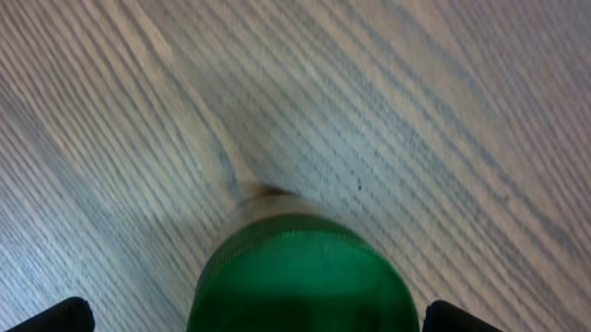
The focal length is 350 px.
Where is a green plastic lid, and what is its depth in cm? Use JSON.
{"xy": [304, 313], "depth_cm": 9.3}
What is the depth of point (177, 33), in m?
0.168
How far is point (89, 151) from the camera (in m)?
0.172
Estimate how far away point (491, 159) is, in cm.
17.9
